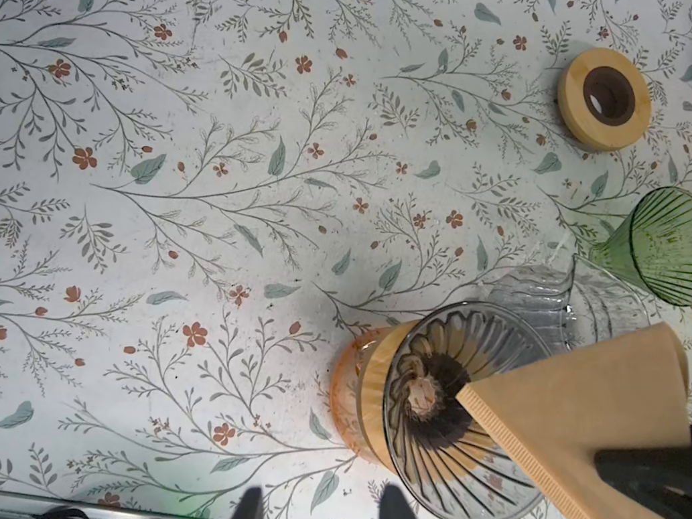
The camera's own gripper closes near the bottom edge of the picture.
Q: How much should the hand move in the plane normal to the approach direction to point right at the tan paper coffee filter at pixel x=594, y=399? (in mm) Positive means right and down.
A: (+123, +54)
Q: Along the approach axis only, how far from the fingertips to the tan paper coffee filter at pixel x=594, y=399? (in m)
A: 0.088
